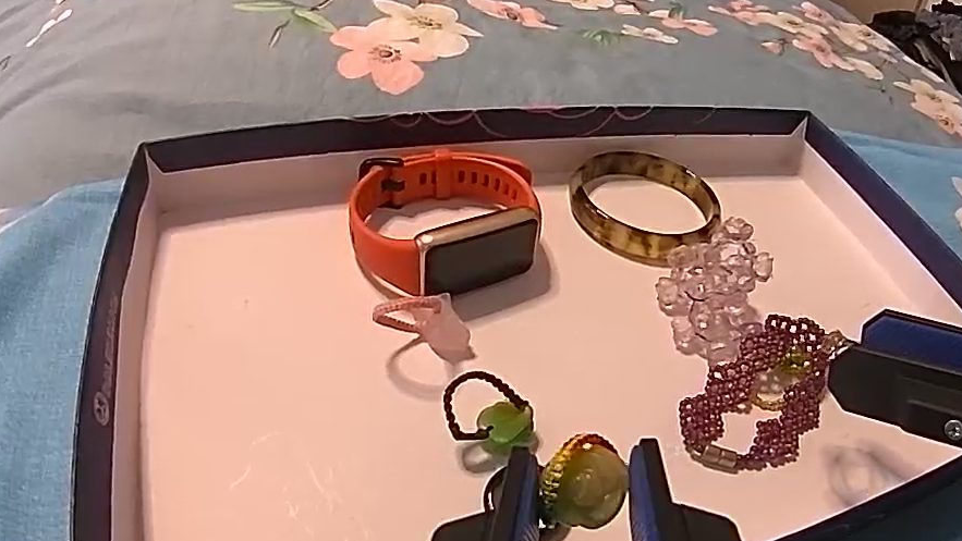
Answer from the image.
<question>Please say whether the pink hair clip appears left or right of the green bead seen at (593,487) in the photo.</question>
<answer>left</answer>
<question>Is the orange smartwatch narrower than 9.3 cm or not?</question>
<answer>Yep.</answer>
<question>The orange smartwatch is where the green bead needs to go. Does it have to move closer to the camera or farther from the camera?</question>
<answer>farther</answer>
